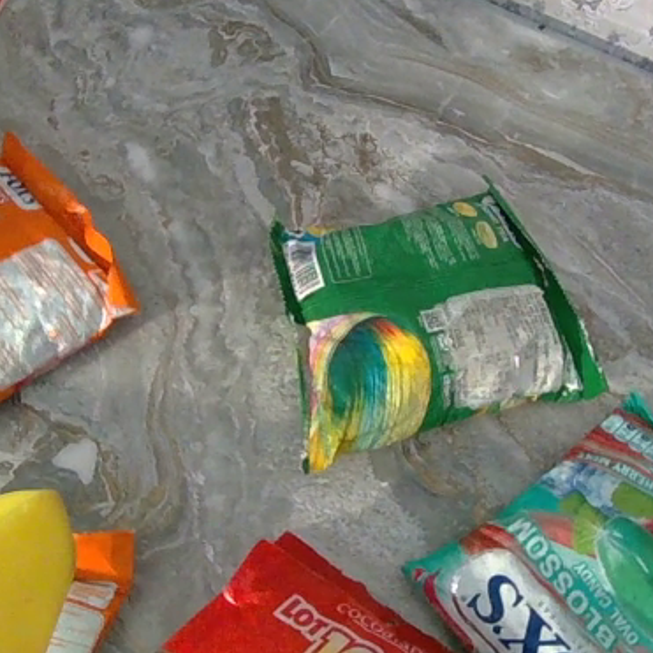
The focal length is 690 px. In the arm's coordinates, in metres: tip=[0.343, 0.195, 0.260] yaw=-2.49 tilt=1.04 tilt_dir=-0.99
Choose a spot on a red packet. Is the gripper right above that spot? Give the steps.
Red packet: pixel (293, 620)
Where the gripper would land: (356, 649)
Error right in the image ≈ -0.024 m
Error up in the image ≈ 0.010 m
Image right, in the arm's axes = (cos(yaw), sin(yaw)) = (cos(-2.49), sin(-2.49)) = (-0.795, -0.606)
Image up, in the arm's axes = (-sin(yaw), cos(yaw)) = (0.606, -0.795)
Move = error right * image right + error up * image up = -0.024 * (-0.795, -0.606) + 0.010 * (0.606, -0.795) = (0.025, 0.007) m
New position = tip + move = (0.343, 0.195) + (0.025, 0.007) = (0.368, 0.202) m
Distance to move = sqrt(0.025^2 + 0.007^2) = 0.026 m
Lined up (within 0.02 m)? 0.026 >= 0.02, so no
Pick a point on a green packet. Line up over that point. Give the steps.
Green packet: pixel (439, 319)
Where the gripper would land: (356, 649)
Error right in the image ≈ 0.037 m
Error up in the image ≈ 0.139 m
Image right, in the arm's axes = (cos(yaw), sin(yaw)) = (cos(-2.49), sin(-2.49)) = (-0.795, -0.606)
Image up, in the arm's axes = (-sin(yaw), cos(yaw)) = (0.606, -0.795)
Move = error right * image right + error up * image up = 0.037 * (-0.795, -0.606) + 0.139 * (0.606, -0.795) = (0.055, -0.133) m
New position = tip + move = (0.343, 0.195) + (0.055, -0.133) = (0.398, 0.062) m
Distance to move = sqrt(0.055^2 + (-0.133)^2) = 0.144 m
Lined up before the move (within 0.02 m)? 0.144 >= 0.02, so no
